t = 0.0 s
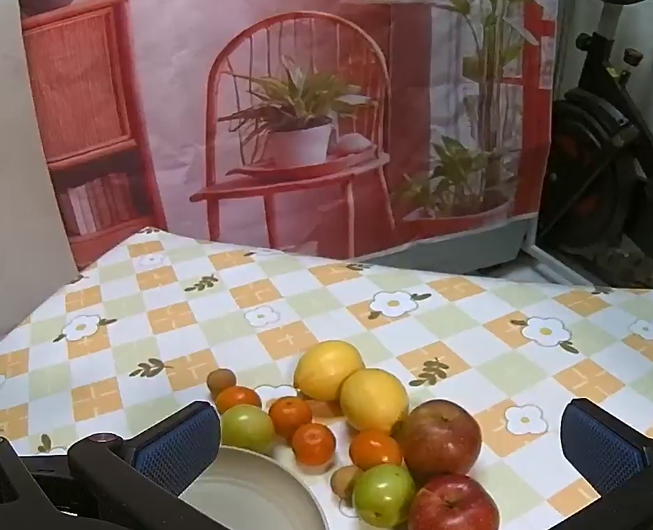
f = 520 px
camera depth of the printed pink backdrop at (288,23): 0.988 m
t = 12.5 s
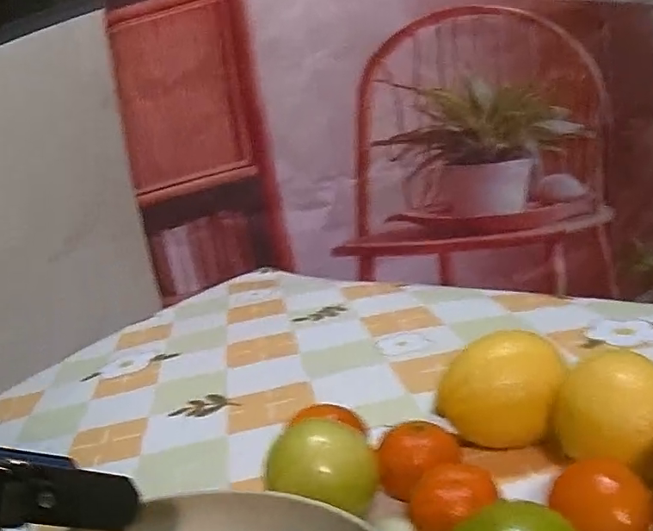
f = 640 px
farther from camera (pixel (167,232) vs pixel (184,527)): pixel (167,232)
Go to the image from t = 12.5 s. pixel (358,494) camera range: 0.241 m
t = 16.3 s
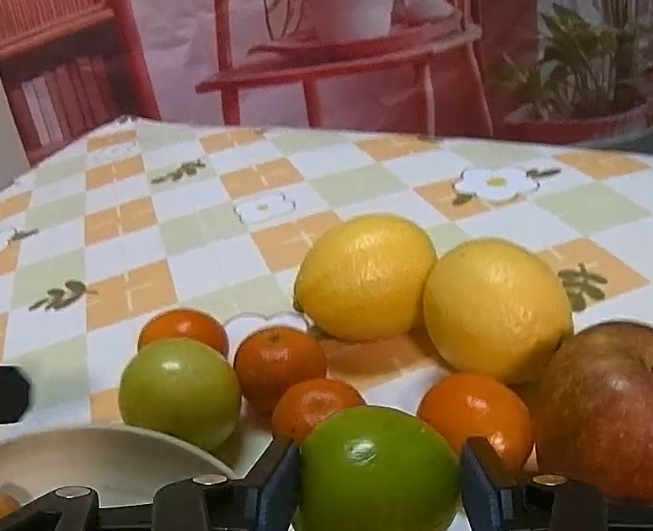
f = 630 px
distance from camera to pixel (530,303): 0.224 m
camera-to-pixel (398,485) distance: 0.129 m
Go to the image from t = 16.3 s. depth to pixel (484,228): 0.362 m
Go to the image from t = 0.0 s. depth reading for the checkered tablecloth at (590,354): 0.503 m
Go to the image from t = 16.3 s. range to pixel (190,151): 0.553 m
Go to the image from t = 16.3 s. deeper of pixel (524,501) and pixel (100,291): pixel (100,291)
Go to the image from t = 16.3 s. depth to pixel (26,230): 0.476 m
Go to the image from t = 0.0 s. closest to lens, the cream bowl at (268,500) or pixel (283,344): the cream bowl at (268,500)
